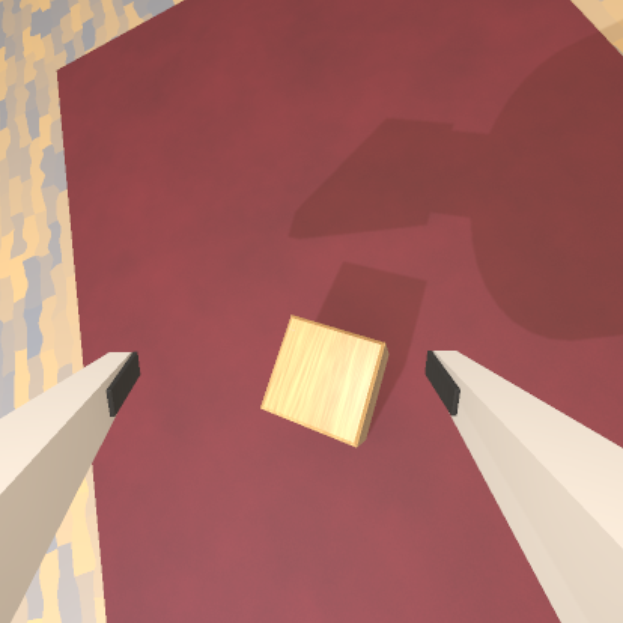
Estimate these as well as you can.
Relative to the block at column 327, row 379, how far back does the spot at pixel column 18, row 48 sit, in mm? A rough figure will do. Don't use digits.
one hundred sixty-six millimetres
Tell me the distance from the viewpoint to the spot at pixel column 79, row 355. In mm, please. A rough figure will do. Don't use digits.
two hundred forty-one millimetres
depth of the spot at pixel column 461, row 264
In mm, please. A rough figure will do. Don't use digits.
two hundred three millimetres
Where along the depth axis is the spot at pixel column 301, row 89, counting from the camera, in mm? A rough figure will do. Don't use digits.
two hundred forty-seven millimetres
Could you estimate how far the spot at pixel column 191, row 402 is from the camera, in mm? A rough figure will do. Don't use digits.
two hundred seventeen millimetres
